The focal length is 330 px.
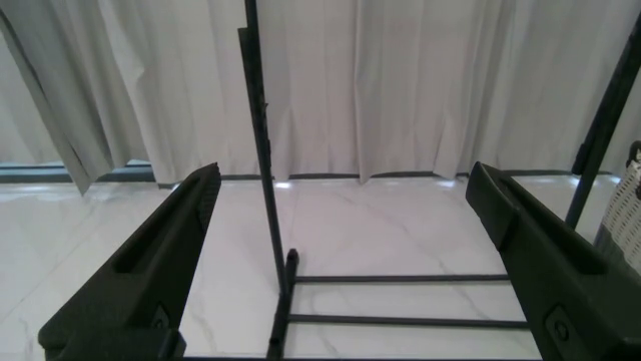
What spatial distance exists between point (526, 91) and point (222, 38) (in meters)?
1.30

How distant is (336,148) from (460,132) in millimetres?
567

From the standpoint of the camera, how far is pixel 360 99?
1405mm

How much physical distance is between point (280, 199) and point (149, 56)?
2.623ft

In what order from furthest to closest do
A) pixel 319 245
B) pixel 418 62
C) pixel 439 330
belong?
1. pixel 418 62
2. pixel 319 245
3. pixel 439 330

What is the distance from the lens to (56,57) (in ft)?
4.32

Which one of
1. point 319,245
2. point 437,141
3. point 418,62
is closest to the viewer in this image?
point 319,245

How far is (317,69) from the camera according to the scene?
1397mm

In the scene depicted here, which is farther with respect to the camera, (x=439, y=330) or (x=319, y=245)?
(x=319, y=245)

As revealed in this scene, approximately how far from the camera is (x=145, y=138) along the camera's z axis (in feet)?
4.72

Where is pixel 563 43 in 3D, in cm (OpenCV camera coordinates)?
(98.4, -56.0, 129.8)

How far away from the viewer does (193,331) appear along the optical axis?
890mm

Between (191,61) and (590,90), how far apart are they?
5.588ft

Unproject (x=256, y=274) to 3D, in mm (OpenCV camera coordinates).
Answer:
(-204, 302, 1071)

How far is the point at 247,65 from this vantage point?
568 millimetres

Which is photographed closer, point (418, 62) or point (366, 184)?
point (418, 62)

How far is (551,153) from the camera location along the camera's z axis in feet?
5.05

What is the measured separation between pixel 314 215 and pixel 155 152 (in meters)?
0.79

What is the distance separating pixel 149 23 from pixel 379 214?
1189 millimetres

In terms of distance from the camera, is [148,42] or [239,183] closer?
[148,42]

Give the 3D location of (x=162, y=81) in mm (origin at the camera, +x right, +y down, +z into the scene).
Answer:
(-670, -432, 1386)

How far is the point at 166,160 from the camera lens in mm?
1520

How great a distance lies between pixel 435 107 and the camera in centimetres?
146.6
